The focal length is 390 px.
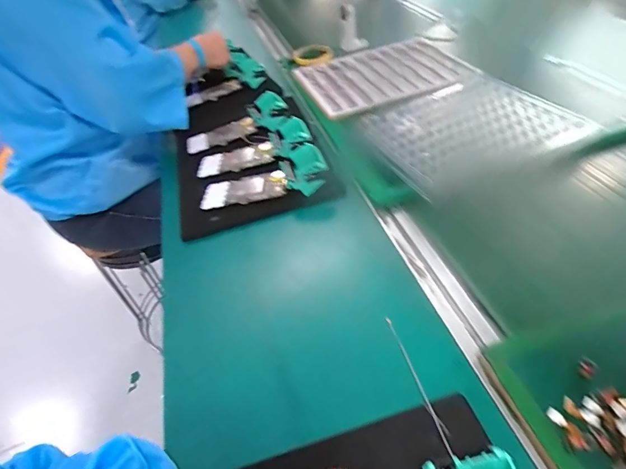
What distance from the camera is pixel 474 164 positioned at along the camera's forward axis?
22.16 inches

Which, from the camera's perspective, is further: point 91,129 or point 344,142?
point 91,129

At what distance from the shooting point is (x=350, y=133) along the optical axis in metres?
0.671

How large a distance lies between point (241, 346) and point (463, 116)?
0.505m

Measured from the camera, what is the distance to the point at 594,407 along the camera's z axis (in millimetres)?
314

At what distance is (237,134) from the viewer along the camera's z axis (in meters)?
0.760

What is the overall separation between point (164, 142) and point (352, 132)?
1.435 feet

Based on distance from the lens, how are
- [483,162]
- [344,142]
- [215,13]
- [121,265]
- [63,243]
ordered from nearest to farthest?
[483,162] → [344,142] → [121,265] → [215,13] → [63,243]

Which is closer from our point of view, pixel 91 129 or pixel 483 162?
pixel 483 162

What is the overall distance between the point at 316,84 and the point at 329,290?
0.468m

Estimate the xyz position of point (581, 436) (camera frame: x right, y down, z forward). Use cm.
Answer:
(20.8, 15.6, 30.1)

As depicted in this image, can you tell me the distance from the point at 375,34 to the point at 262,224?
57.57 inches

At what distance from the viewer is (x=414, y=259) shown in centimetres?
47.9

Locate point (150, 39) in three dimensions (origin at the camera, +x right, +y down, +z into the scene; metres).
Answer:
(-0.883, -1.063, 2.116)

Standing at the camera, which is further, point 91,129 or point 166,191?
point 91,129

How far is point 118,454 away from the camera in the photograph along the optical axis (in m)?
0.269

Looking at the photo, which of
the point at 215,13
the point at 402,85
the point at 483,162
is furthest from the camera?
the point at 215,13

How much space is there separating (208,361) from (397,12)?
5.453ft

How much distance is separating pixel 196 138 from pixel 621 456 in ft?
2.475

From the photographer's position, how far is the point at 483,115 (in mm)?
635

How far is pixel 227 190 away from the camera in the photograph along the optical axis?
24.25 inches

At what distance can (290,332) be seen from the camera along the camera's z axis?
573mm

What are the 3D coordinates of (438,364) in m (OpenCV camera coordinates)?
(0.193, 0.200, 0.596)
